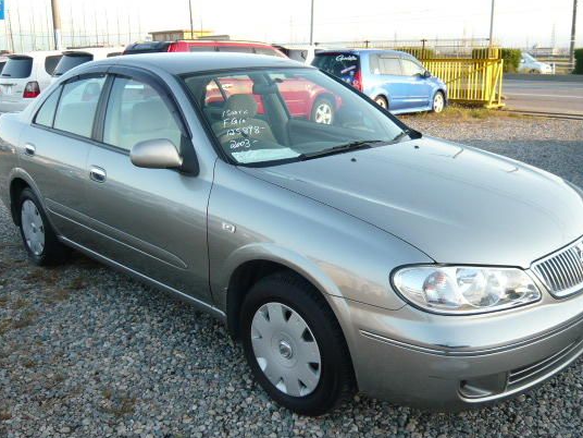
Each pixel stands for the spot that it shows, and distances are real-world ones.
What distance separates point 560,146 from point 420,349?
29.9ft

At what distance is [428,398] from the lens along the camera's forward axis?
8.32 ft

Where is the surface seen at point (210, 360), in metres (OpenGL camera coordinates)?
(-0.45, -0.78, -3.57)

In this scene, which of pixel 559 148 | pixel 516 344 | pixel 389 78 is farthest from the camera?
pixel 389 78

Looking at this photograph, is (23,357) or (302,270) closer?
(302,270)

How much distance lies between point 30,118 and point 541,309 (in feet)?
12.9

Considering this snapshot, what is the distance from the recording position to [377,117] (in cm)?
427

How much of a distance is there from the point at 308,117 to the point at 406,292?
6.20 feet

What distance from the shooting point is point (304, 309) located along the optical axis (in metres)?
2.75

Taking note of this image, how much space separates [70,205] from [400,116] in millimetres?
12565

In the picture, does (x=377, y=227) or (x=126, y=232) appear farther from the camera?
(x=126, y=232)

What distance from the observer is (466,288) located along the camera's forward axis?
248cm

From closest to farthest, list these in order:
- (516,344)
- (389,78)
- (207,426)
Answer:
(516,344), (207,426), (389,78)

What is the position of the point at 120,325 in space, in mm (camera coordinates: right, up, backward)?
(-1072, -664, -4030)

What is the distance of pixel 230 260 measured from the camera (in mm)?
3112

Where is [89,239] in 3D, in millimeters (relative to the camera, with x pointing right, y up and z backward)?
(-1337, -133, -4259)

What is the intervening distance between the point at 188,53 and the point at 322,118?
1011 millimetres

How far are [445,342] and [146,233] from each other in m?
1.90

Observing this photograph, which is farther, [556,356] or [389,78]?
[389,78]

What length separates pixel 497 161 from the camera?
3736mm

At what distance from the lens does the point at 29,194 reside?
192 inches

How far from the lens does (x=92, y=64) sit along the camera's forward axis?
4.43m

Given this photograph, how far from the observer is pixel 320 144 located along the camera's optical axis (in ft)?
12.1
